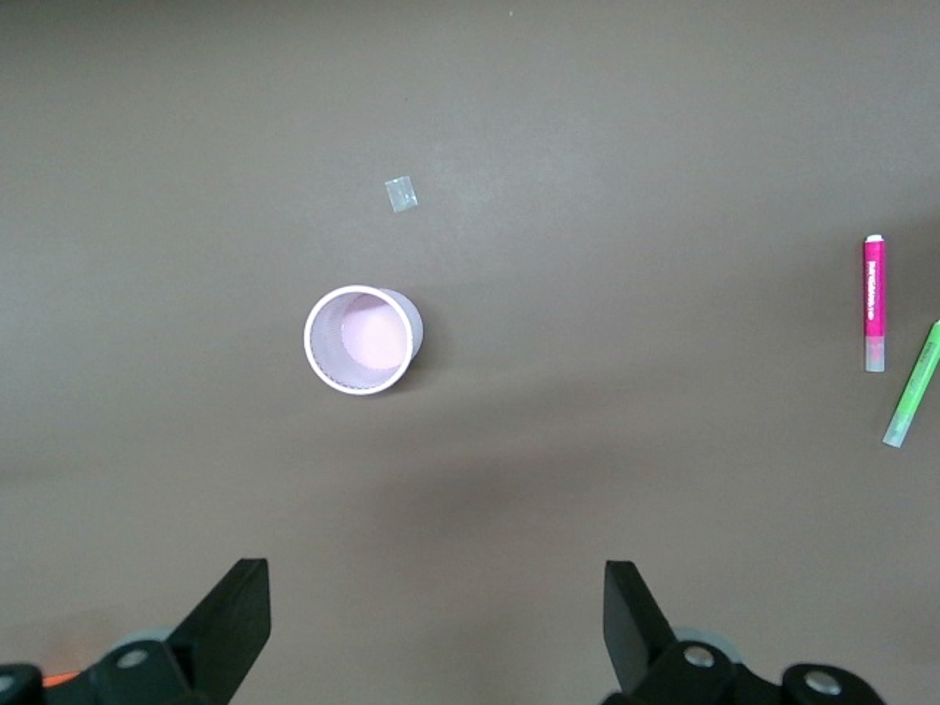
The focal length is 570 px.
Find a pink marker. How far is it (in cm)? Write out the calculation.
Position in the image: (876, 293)
Endpoints: (874, 235), (874, 370)
Span in pixels = 370 - 235 = 135 px
True span ≈ 13.1 cm
Distance = focal length * true span / span in pixels = 570 * 13.1 / 135 = 55.3 cm
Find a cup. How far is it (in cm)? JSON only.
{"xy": [363, 331], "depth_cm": 55.5}
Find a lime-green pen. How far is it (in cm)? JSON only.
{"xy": [899, 422], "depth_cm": 56.0}
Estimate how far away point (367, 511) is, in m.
0.59
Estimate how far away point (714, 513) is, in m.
0.58
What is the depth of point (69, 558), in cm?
59.9
